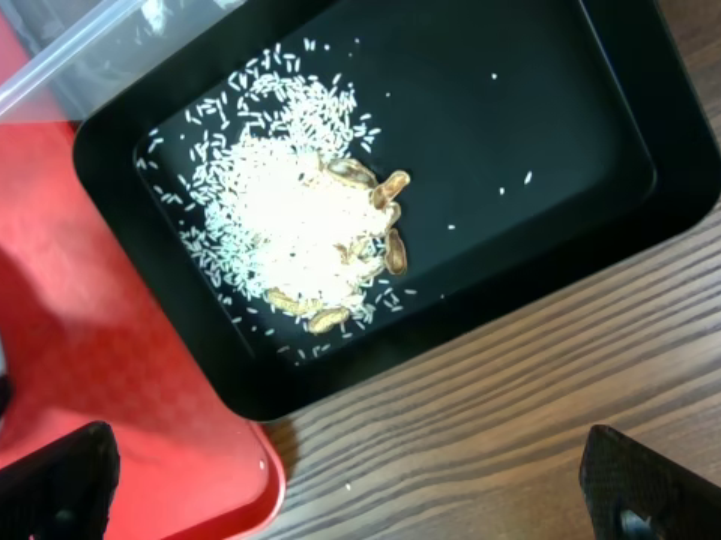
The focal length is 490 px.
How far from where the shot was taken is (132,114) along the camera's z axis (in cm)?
25.1

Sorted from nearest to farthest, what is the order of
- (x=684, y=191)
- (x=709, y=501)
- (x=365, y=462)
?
(x=709, y=501), (x=684, y=191), (x=365, y=462)

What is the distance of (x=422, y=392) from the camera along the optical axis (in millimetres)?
296

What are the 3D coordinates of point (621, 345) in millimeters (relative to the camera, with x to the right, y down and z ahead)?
(146, 42, 275)

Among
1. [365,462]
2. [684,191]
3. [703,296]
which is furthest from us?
[365,462]

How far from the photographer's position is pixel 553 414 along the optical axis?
29.0 centimetres

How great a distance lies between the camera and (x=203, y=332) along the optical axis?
27.6 cm

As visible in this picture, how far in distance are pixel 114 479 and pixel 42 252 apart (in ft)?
0.86

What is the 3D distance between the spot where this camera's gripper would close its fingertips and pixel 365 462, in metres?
0.24

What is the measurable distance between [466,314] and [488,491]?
0.13m

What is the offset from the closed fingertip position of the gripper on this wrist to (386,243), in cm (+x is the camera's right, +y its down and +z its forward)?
(1.7, -4.9, 17.4)

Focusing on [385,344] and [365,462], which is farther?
[365,462]

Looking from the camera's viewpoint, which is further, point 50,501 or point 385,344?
point 385,344

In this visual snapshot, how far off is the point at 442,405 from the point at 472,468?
0.154 ft

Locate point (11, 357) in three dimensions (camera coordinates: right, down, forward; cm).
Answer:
(-23.8, 6.0, 32.4)

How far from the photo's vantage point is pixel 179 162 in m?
0.28

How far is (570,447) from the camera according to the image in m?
0.29

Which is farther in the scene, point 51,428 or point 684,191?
point 51,428

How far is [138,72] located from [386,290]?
0.17m

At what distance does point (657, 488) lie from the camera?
0.242ft

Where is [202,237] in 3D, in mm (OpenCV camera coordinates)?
(-94, -19, 285)

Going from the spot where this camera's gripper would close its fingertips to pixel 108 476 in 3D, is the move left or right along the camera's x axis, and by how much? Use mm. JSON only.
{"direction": "left", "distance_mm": 45}

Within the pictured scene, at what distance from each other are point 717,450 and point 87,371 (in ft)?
1.28

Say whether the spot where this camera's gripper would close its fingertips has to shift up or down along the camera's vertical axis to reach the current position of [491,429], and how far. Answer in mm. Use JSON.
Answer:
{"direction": "down", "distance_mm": 62}

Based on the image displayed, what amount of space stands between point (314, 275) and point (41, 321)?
191mm

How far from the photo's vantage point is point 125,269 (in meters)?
0.30

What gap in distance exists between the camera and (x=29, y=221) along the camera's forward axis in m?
0.30
